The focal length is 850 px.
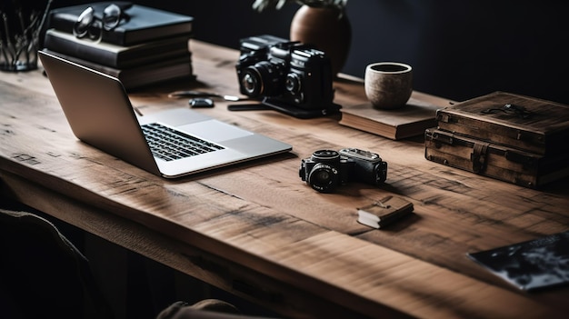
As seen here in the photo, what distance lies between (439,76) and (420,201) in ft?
3.68

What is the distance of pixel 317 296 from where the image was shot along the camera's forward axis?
1.25 m

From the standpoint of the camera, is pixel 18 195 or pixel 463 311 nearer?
pixel 463 311

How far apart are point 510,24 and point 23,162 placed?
1.38 m

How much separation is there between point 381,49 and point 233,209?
4.48ft

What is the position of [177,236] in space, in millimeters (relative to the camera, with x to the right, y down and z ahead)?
(-178, 129, 1421)

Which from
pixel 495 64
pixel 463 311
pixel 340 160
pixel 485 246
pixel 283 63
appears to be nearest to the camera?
pixel 463 311

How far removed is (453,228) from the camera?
1422 mm

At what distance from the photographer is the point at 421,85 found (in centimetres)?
264

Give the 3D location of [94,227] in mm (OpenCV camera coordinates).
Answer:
(-360, 129, 1608)

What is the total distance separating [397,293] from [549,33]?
1331mm

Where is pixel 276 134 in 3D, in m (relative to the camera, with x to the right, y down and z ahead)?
(-0.02, -0.06, 1.91)

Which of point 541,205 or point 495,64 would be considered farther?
point 495,64

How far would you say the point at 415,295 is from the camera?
118cm

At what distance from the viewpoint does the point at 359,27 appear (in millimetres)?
2754

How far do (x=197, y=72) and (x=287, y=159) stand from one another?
797mm

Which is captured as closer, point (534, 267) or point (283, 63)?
point (534, 267)

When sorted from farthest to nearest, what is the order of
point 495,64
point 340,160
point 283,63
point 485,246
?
point 495,64
point 283,63
point 340,160
point 485,246

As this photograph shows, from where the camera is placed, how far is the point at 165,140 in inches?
71.3

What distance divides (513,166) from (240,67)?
795mm

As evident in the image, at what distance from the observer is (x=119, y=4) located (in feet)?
7.99

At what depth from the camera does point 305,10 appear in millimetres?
2332

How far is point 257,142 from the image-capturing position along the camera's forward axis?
5.96 feet
